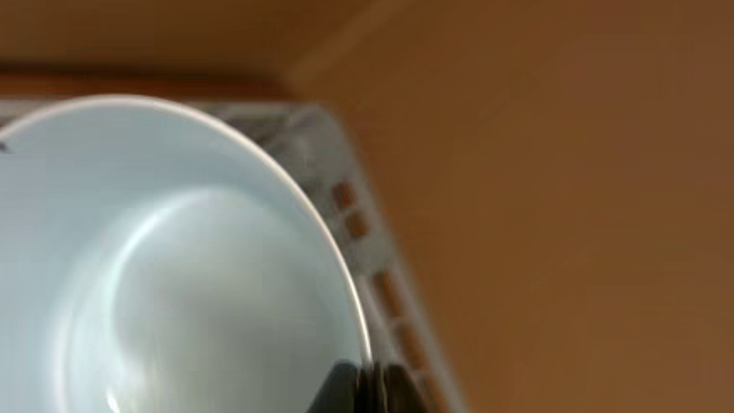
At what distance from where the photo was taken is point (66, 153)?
5.30 inches

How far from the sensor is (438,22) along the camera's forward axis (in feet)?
1.85

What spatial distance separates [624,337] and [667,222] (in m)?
0.12

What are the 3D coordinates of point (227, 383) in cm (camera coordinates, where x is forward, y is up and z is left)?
(15.3, -4.9, 3.8)

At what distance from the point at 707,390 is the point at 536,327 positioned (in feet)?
0.50

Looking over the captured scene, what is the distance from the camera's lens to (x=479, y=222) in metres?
0.57

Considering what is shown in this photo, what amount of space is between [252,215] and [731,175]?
1.482 feet

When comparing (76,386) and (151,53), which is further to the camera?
(151,53)

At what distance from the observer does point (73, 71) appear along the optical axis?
0.47 m

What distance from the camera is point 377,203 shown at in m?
0.63

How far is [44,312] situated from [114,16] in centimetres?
34.4

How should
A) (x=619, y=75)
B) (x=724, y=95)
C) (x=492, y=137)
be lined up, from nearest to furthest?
(x=724, y=95)
(x=619, y=75)
(x=492, y=137)

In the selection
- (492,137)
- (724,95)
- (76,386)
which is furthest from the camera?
(492,137)

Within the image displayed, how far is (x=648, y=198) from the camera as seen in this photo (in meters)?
0.49

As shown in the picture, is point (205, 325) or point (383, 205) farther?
point (383, 205)

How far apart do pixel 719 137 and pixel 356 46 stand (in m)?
0.37

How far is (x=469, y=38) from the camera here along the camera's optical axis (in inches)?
21.67

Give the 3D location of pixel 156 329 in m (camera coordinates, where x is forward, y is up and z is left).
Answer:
(0.154, -0.034, 0.059)

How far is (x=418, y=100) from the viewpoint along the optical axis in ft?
1.93

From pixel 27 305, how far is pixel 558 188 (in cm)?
47.5

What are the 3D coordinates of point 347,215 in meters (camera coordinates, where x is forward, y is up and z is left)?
(0.558, -0.009, 0.020)

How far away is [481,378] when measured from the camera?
59.3 cm

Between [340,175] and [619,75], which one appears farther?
[340,175]
